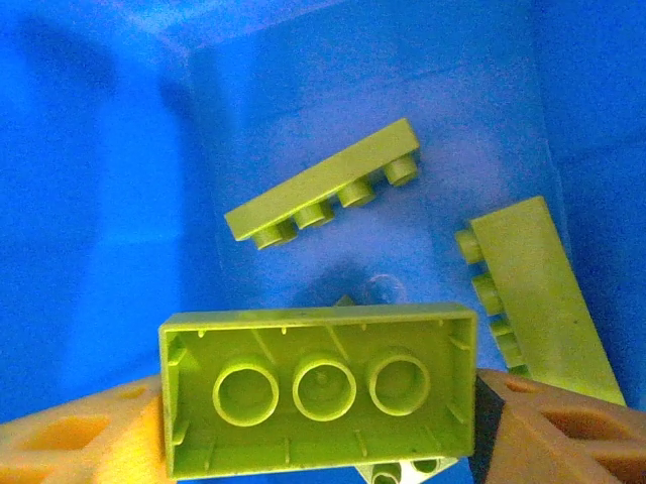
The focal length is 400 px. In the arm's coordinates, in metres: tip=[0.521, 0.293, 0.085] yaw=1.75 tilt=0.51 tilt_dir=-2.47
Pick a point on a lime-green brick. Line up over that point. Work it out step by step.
Lime-green brick: pixel (303, 444)
Spot straight below the gripper: (324, 392)
Error right in the picture ≈ -0.001 m
Error up in the picture ≈ -0.008 m
Picture right, in the arm's axes = (cos(yaw), sin(yaw)) = (cos(1.75), sin(1.75)) = (-0.178, 0.984)
Picture up, in the arm's axes = (-sin(yaw), cos(yaw)) = (-0.984, -0.178)
Move = error right × picture right + error up × picture up = -0.001 × (-0.178, 0.984) + (-0.008) × (-0.984, -0.178) = (0.008, 0.000) m
Target = tip + move = (0.521, 0.293) + (0.008, 0.000) = (0.529, 0.293) m
Distance to move = √(0.008² + 0.000²) = 0.008 m
Lined up before moving (within 0.02 m)? 0.008 < 0.02, so yes
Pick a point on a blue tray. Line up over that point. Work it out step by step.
Blue tray: pixel (91, 202)
Spot straight below the gripper: (324, 392)
Error right in the picture ≈ -0.071 m
Error up in the picture ≈ 0.047 m
Picture right, in the arm's axes = (cos(yaw), sin(yaw)) = (cos(1.75), sin(1.75)) = (-0.178, 0.984)
Picture up, in the arm's axes = (-sin(yaw), cos(yaw)) = (-0.984, -0.178)
Move = error right × picture right + error up × picture up = -0.071 × (-0.178, 0.984) + 0.047 × (-0.984, -0.178) = (-0.034, -0.078) m
Target = tip + move = (0.521, 0.293) + (-0.034, -0.078) = (0.487, 0.215) m
Distance to move = √((-0.034)² + (-0.078)²) = 0.085 m
Lined up before moving (within 0.02 m)? 0.085 ≥ 0.02, so no
